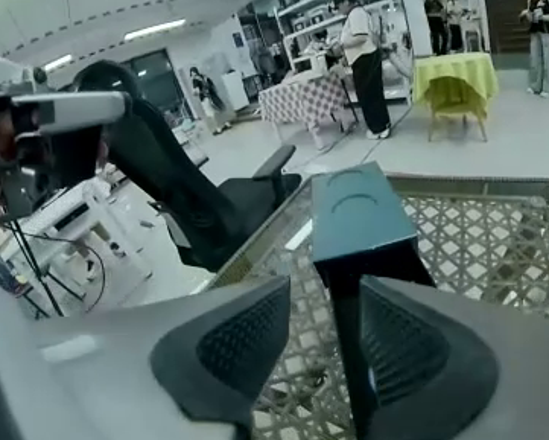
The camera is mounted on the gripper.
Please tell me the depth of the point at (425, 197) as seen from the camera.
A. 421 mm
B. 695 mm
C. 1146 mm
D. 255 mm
A

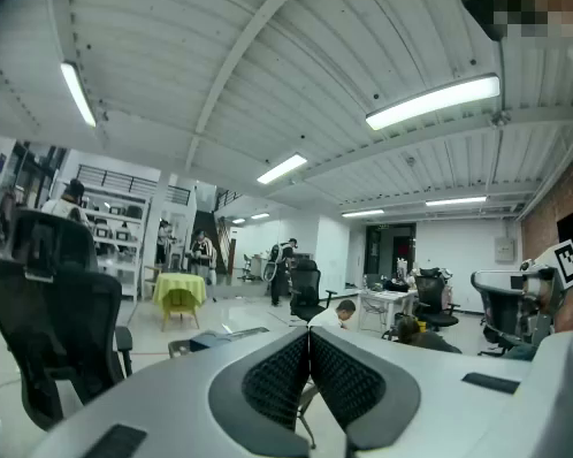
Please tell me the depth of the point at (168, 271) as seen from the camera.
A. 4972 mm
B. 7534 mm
A

